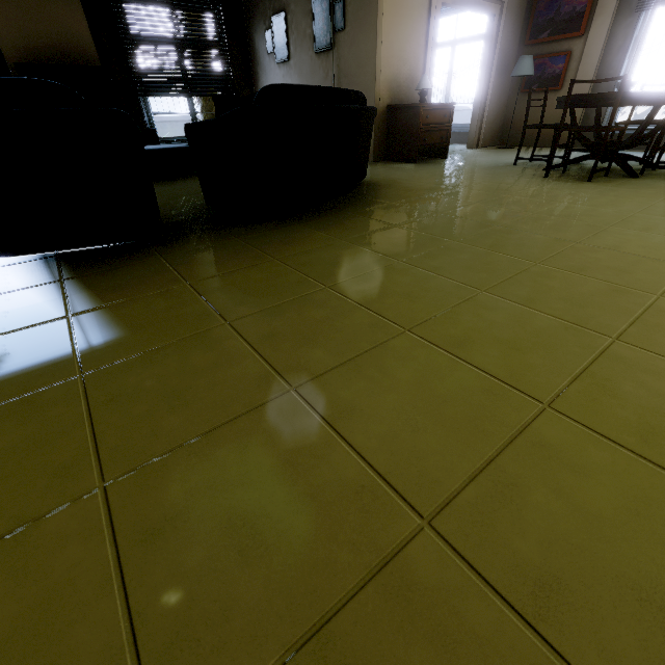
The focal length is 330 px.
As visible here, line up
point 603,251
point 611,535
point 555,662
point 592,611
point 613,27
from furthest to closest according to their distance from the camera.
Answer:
point 613,27 > point 603,251 > point 611,535 > point 592,611 > point 555,662

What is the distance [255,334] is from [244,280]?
0.53 meters

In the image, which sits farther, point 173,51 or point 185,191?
point 173,51

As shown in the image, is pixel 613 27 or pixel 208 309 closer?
pixel 208 309

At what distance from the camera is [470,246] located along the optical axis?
199cm

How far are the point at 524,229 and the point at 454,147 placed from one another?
6.62 m

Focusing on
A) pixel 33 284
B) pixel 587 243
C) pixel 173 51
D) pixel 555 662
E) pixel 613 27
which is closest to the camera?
pixel 555 662

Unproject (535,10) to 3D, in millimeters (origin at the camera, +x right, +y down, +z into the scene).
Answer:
(3790, -6000, 6203)

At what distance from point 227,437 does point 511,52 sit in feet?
29.5

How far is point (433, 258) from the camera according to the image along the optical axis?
6.07 ft

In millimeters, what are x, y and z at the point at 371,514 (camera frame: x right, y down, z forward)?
(79, 370, 674)

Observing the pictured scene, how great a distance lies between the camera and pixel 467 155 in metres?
6.11

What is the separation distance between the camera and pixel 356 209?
2.87 metres

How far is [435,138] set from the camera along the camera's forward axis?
541 cm

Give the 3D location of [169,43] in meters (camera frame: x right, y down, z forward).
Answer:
(-3.12, -5.54, 6.37)

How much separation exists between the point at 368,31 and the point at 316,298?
5.44 m

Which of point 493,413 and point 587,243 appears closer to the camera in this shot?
point 493,413

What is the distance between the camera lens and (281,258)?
1930 millimetres

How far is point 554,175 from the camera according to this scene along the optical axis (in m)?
4.00

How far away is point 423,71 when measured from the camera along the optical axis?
5496 mm

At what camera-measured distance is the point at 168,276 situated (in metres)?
1.75

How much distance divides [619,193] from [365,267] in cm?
292

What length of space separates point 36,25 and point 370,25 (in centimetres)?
531
